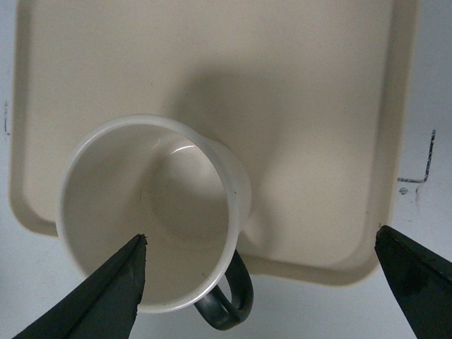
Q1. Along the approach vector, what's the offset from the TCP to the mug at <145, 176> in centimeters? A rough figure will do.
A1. approx. 11 centimetres

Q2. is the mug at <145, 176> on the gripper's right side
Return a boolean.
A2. false

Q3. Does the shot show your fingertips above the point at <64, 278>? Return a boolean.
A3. true

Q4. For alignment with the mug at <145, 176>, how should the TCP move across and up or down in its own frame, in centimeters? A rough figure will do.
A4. left 7 centimetres, down 4 centimetres

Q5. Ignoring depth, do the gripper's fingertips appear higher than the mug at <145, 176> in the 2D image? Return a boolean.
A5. false

